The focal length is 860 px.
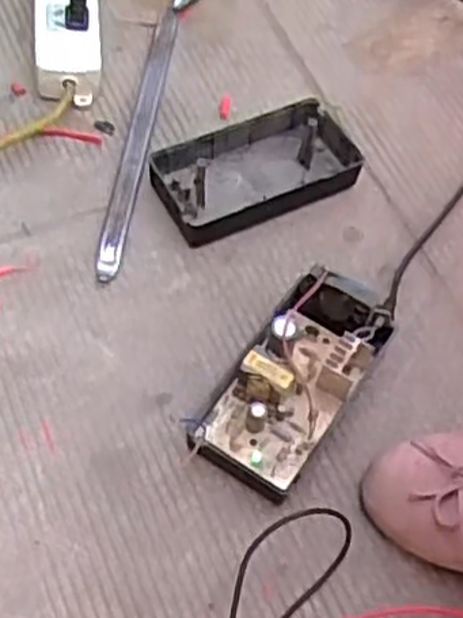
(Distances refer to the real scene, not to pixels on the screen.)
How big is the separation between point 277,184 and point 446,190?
0.444ft

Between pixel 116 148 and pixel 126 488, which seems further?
pixel 116 148

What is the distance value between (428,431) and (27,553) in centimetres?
27.8

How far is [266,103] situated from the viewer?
732 millimetres

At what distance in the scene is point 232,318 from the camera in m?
0.625

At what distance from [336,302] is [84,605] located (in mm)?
256

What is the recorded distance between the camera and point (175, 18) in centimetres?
75.8

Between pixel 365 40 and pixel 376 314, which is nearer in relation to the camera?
pixel 376 314

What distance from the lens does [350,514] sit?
0.550 metres

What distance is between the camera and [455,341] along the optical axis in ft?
2.063

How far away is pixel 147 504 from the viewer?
0.544 metres

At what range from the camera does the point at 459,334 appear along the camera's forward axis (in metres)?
0.631

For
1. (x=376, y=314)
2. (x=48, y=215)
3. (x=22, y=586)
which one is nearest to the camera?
(x=22, y=586)

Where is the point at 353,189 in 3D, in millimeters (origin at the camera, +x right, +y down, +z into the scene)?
(94, -92, 686)

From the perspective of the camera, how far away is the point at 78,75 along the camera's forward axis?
0.698 metres

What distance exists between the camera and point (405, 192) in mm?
696

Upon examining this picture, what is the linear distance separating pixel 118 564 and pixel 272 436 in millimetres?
128

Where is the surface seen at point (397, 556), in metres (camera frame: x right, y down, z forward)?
(0.105, 0.157, 0.539)

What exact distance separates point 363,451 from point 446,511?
0.072 meters

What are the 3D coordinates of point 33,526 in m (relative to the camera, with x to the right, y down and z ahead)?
(-0.126, 0.138, 0.532)

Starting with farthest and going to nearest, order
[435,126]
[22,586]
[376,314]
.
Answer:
1. [435,126]
2. [376,314]
3. [22,586]

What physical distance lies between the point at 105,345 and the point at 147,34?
29.8 cm
